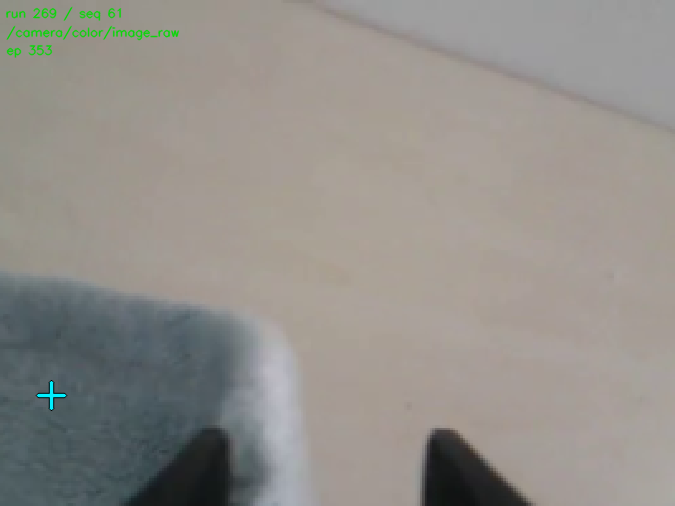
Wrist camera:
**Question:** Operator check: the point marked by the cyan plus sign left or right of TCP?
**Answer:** Left.

